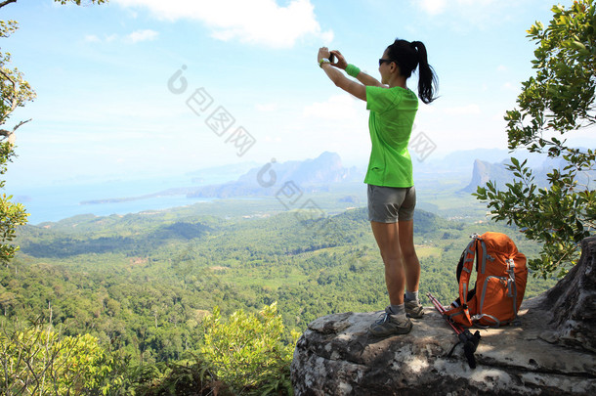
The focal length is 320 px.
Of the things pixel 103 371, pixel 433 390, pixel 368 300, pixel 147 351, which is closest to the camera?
pixel 433 390

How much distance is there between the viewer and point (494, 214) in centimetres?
413

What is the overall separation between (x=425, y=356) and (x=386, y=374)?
353mm

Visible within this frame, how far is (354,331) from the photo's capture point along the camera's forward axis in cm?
318

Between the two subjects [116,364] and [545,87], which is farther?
[545,87]

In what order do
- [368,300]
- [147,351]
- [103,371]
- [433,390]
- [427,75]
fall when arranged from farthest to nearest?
[368,300] > [147,351] > [103,371] > [427,75] > [433,390]

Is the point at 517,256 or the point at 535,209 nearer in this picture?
the point at 517,256

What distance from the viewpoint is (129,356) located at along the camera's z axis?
351 centimetres

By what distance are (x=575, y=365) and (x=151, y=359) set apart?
43457 mm

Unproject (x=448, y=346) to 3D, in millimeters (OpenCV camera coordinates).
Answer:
(1254, 1234, 2666)

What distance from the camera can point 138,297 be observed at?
56.7 meters

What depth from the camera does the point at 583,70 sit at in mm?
3121

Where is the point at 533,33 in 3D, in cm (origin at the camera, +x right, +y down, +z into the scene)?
(306, -213, 416)

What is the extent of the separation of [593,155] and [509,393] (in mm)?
3014

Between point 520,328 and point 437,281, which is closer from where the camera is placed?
point 520,328

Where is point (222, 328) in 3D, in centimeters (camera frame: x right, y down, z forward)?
(-270, 464, 1145)

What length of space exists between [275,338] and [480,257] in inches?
376

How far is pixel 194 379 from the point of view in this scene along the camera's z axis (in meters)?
3.70

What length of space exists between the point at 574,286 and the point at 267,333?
10.3 meters

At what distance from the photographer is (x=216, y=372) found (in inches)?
153

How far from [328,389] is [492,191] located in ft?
9.62

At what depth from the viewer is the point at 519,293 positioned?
9.66 ft

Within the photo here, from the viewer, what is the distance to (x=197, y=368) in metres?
3.88
